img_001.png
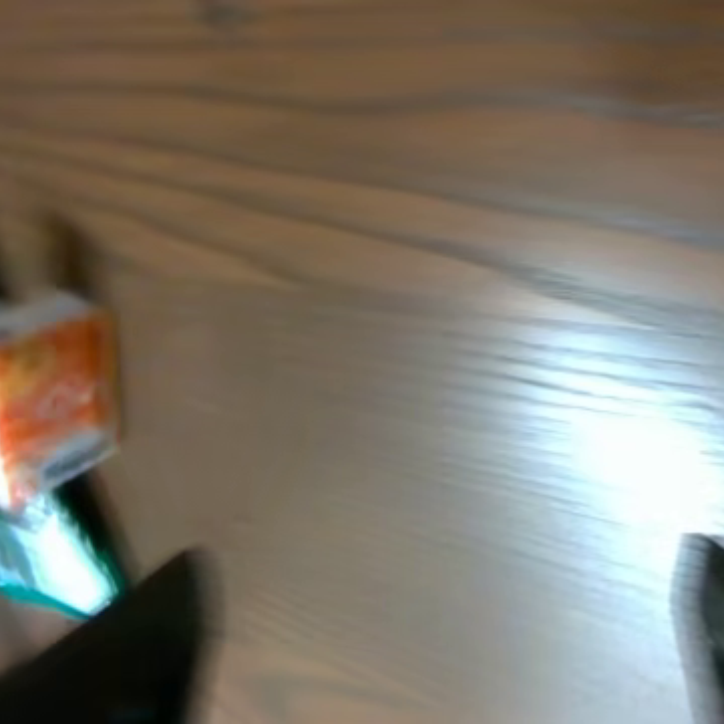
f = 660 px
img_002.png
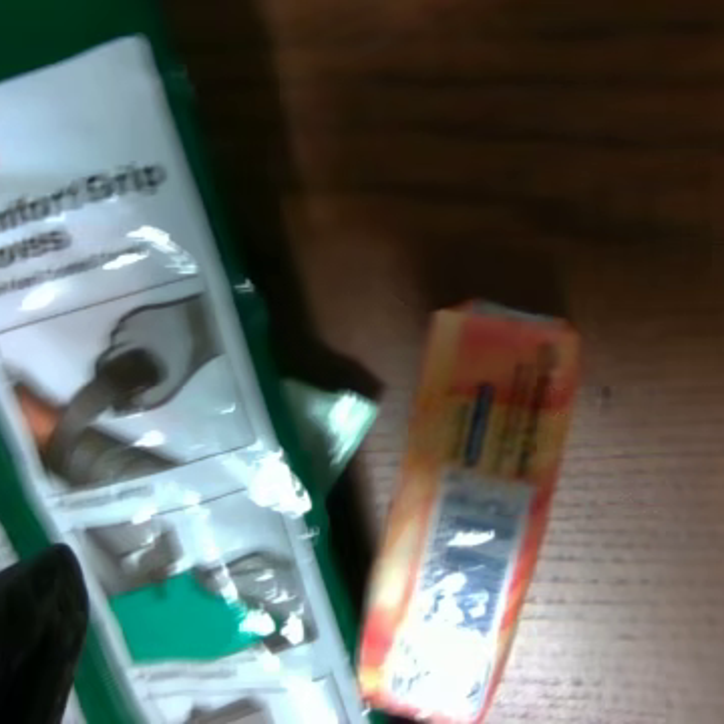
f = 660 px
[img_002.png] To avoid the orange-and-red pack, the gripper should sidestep left.
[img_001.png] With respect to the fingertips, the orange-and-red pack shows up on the left side of the frame.
